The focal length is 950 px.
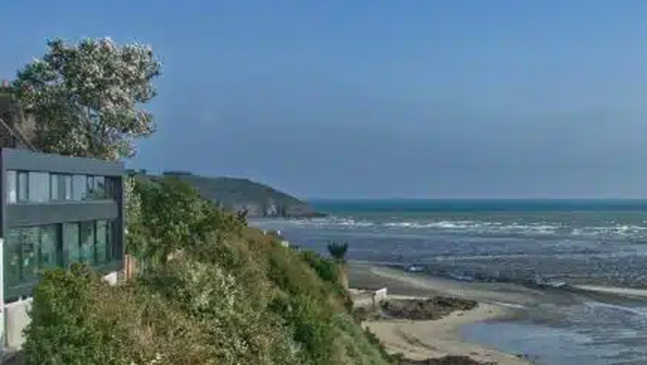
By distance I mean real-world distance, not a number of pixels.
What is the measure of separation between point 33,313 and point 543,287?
1658 inches

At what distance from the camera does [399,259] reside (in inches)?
3103

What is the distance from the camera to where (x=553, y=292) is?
53.2m

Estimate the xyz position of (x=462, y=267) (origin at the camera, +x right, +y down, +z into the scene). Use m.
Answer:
(10.49, 6.38, 70.74)

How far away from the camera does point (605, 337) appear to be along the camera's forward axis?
119 ft

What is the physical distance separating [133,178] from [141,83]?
44.9 feet

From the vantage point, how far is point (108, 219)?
35.9 meters

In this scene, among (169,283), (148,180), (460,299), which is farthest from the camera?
(460,299)

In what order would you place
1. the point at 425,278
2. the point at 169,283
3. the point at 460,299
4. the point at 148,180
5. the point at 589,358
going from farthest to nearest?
the point at 425,278
the point at 460,299
the point at 148,180
the point at 589,358
the point at 169,283

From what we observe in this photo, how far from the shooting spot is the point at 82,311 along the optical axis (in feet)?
56.6

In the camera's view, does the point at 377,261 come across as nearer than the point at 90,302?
No

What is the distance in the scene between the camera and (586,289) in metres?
54.3

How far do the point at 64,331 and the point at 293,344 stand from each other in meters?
5.15

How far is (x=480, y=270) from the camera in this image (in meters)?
67.9

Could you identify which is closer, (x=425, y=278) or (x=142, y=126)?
(x=142, y=126)

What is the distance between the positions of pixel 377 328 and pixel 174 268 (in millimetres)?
18872

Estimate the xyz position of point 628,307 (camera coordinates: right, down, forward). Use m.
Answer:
(15.17, 6.21, 45.73)

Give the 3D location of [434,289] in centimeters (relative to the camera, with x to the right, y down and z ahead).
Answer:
(650, 628, 5518)

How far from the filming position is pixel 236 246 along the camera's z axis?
2676 cm

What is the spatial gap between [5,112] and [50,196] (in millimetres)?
20262

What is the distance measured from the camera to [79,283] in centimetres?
1871

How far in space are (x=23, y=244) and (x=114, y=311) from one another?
11450 millimetres

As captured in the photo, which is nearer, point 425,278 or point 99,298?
point 99,298
